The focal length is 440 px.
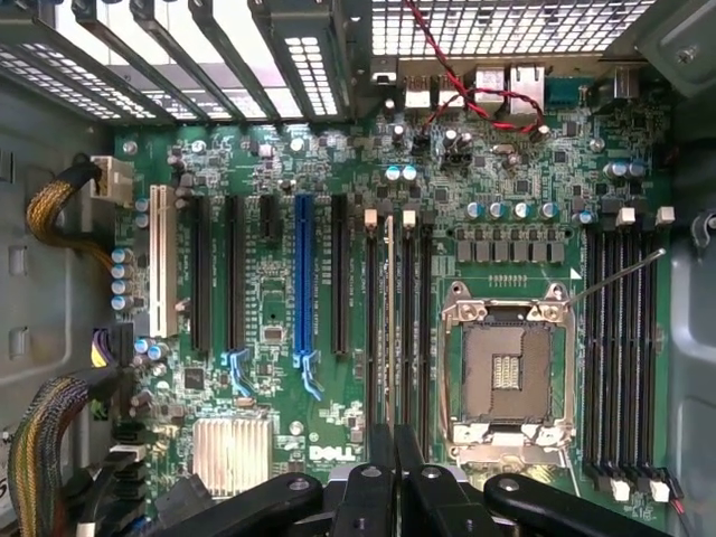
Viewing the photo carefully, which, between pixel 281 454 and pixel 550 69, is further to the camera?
pixel 281 454

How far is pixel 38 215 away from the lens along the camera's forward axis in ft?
0.639

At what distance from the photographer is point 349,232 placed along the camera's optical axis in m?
0.255

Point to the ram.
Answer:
(391,324)

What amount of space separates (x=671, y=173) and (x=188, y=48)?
0.257 m

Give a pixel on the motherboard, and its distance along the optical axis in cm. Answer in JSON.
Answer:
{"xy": [337, 147], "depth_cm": 25.6}

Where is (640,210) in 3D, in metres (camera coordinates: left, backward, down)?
(-0.157, -0.241, -0.035)

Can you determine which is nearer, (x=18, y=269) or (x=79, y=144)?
(x=18, y=269)

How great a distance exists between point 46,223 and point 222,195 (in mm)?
90

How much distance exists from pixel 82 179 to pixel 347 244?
136 millimetres

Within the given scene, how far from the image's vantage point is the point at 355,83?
0.233 m

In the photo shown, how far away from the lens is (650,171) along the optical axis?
0.810 feet

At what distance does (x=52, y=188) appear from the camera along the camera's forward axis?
0.638 feet

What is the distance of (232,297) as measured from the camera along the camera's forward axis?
10.08 inches

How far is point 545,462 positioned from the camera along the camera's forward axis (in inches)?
9.56

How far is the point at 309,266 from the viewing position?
0.252m

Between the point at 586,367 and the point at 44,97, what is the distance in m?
0.321

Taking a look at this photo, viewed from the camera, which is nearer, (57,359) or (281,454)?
(57,359)

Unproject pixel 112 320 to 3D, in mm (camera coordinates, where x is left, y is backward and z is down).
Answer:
(148, -265, 28)

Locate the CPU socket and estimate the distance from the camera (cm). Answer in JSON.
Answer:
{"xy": [509, 375], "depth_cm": 25.2}
